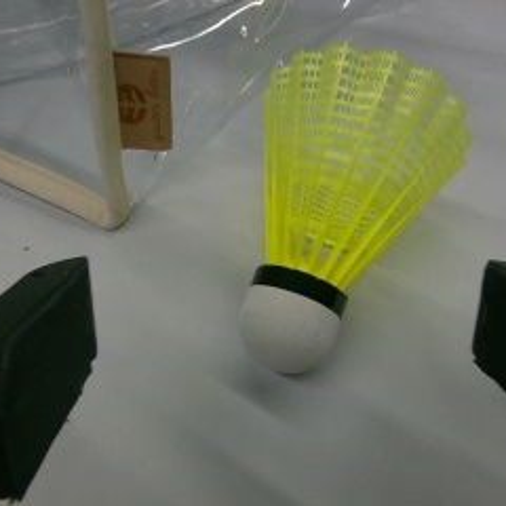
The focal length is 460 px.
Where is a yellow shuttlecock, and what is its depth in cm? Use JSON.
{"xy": [367, 131], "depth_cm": 11.6}
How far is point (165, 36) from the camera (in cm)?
24.8
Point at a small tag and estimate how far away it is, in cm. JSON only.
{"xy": [140, 68], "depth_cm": 13.9}
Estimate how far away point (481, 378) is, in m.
0.12
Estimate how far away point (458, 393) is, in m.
0.12
